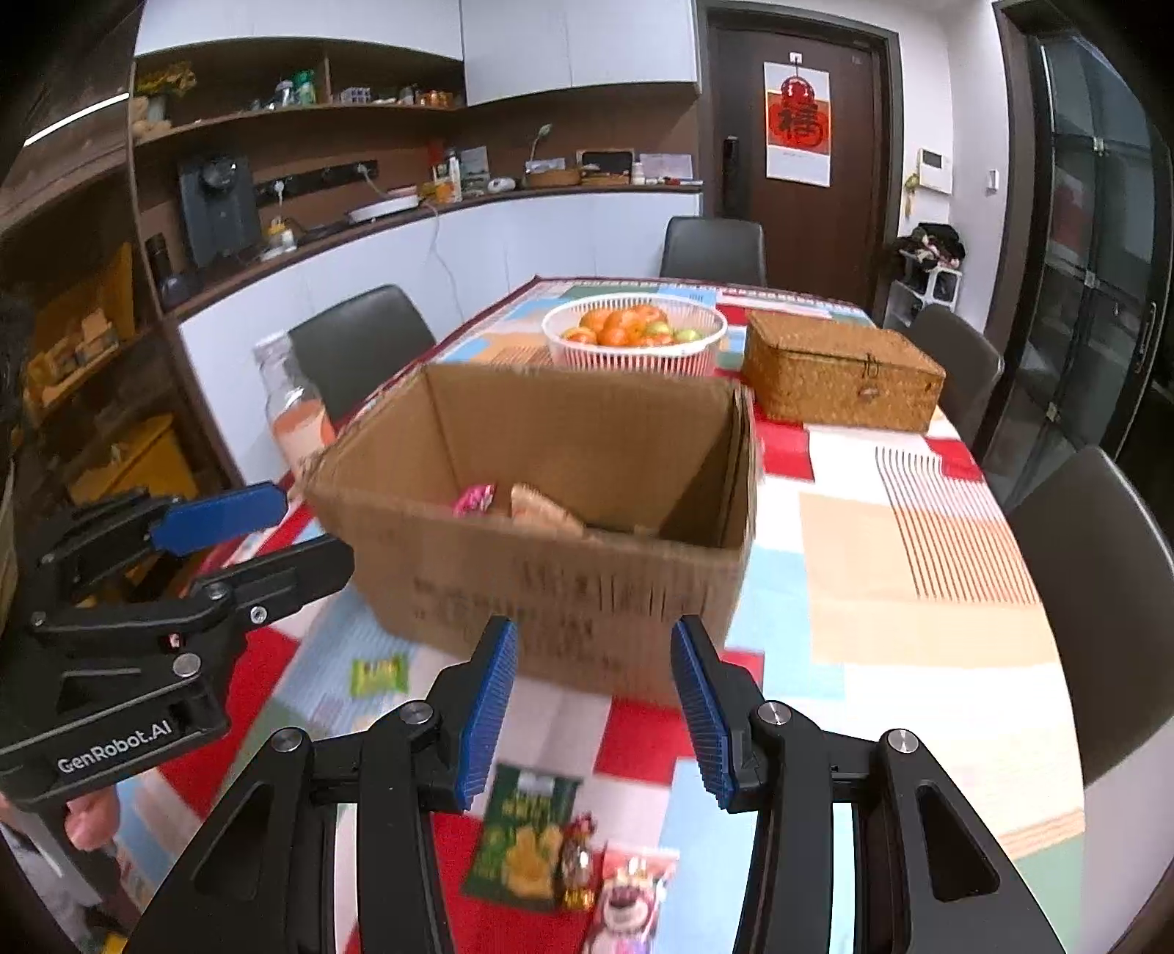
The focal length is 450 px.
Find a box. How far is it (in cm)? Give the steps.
Position in the image: (650, 459)
Edges: (519, 666), (538, 366)
Size in the image = sqrt((538 - 519)^2 + (666 - 366)^2) = 301 px
Physical size ≈ 18.9 cm
Depth = focal length * physical size / size in the image = 450 * 18.9 / 301 = 28.3 cm
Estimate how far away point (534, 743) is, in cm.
24.4
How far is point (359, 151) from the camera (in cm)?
123.1
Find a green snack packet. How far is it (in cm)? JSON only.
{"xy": [515, 859], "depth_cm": 18.2}
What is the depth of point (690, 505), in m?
0.32
